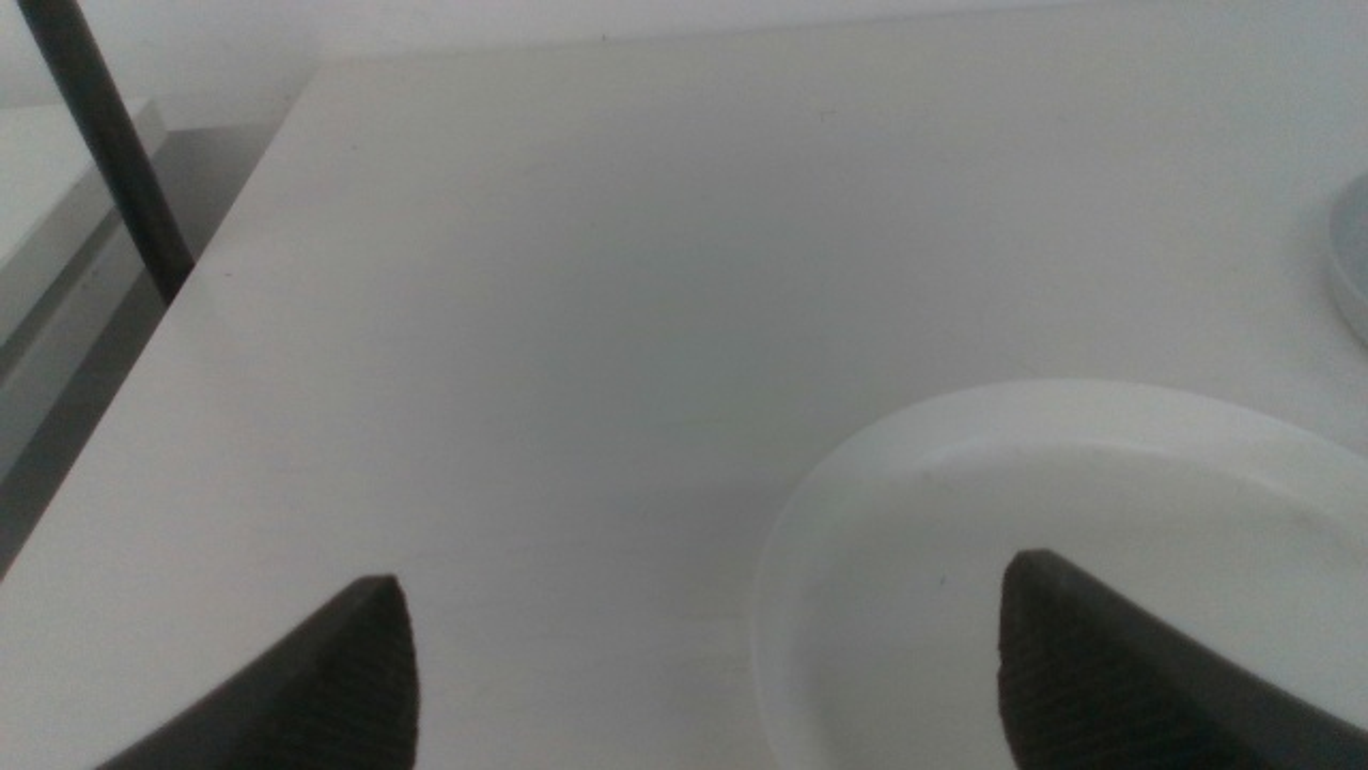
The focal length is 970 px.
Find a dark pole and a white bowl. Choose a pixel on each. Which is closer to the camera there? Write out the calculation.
Dark pole: pixel (107, 150), depth ≈ 37.6 cm
White bowl: pixel (1069, 535), depth ≈ 27.7 cm
Comparison: 27.7 < 37.6
Answer: white bowl
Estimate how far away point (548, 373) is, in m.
0.35
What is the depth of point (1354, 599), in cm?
25.3
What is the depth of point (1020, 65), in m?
0.53
